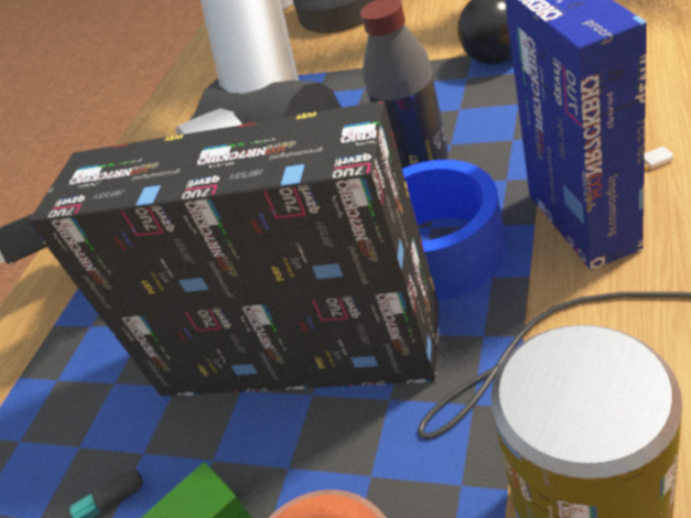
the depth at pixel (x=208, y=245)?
Roughly 0.383 m.

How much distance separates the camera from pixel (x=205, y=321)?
Estimated at 0.431 m.

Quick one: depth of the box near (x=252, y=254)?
I'd say 0.384 m.

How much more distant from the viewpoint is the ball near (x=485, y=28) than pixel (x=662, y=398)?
That's about 0.368 m.

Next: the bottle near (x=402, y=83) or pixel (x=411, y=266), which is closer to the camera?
Going with pixel (x=411, y=266).

